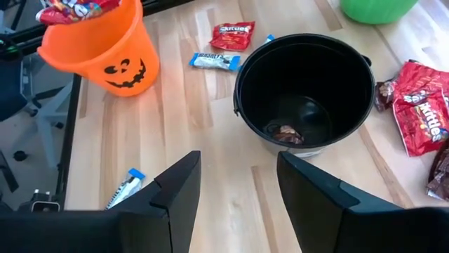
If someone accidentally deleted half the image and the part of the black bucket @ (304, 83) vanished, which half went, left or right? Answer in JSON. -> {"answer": "right"}
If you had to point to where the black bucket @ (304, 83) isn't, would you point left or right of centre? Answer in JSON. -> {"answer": "left"}
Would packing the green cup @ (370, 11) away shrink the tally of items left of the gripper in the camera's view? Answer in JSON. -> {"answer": "no"}
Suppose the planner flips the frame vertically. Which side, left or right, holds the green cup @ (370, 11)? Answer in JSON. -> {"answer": "right"}
